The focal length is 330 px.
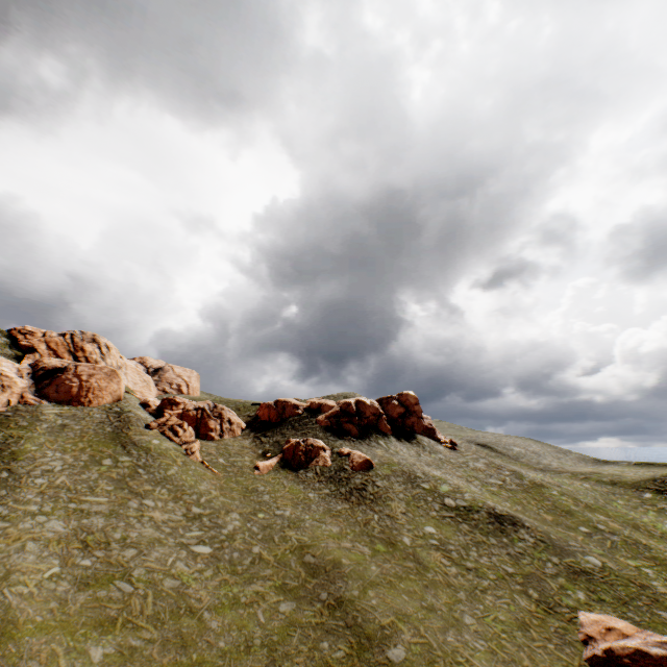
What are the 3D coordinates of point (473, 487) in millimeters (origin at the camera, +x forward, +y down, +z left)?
(42781, 19719, -17981)

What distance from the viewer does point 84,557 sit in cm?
2125

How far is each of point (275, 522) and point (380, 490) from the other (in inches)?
491

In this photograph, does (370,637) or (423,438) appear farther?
(423,438)

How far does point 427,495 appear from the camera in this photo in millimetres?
37719

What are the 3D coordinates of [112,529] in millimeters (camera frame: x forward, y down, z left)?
(24203, 14257, 16072)

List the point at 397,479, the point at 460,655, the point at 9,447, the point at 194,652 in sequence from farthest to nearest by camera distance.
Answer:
the point at 397,479 → the point at 9,447 → the point at 460,655 → the point at 194,652

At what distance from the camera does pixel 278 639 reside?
19.2 meters

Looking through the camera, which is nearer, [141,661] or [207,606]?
[141,661]

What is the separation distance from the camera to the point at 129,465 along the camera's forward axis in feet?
106

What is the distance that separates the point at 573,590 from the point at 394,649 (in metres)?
17.9

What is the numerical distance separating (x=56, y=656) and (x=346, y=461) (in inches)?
1190

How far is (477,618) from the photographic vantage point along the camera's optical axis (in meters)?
22.9

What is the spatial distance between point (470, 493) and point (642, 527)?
1928cm

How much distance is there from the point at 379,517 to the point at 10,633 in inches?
1050

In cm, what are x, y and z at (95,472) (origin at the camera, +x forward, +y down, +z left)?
(2978, 1242, 2127)

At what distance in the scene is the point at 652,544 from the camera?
34.2 metres

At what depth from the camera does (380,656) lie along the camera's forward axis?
18688mm

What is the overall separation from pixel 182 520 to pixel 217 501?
397cm

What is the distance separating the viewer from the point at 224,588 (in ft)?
73.4

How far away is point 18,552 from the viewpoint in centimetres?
1966

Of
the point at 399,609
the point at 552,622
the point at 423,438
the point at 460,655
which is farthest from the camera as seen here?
the point at 423,438

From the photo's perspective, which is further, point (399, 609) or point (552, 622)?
point (552, 622)
